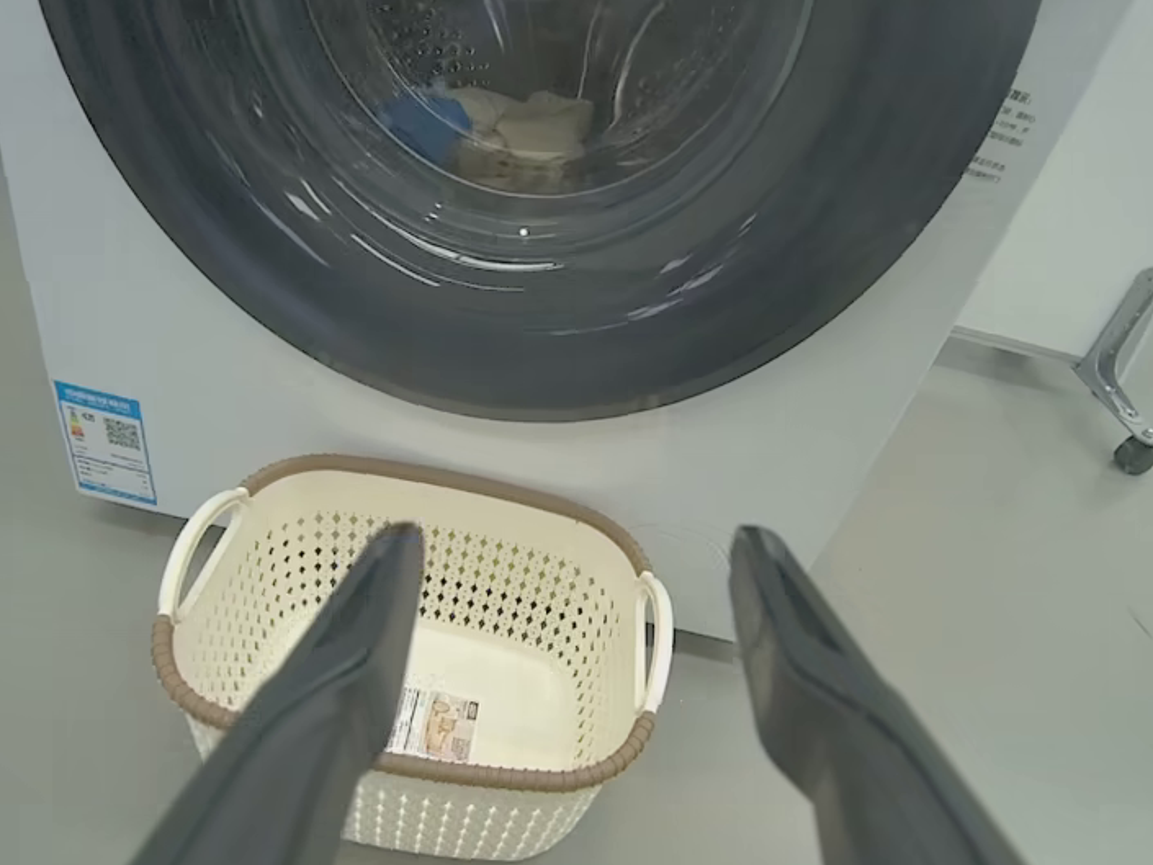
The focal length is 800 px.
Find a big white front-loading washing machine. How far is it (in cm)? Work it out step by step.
Position in the image: (520, 154)
Endpoints: (22, 249), (991, 249)
Apparent span = 991 - 22 = 969 px
Actual span ~ 60.7 cm
Depth = focal length * actual span / apparent span = 800 * 60.7 / 969 = 50.1 cm
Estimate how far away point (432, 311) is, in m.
0.48
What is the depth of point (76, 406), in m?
0.59
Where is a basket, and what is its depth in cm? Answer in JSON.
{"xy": [535, 694], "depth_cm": 62.4}
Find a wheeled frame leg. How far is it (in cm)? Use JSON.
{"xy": [1139, 453], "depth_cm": 111.3}
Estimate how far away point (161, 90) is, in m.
0.42
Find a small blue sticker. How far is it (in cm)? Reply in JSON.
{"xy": [98, 416], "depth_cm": 60.0}
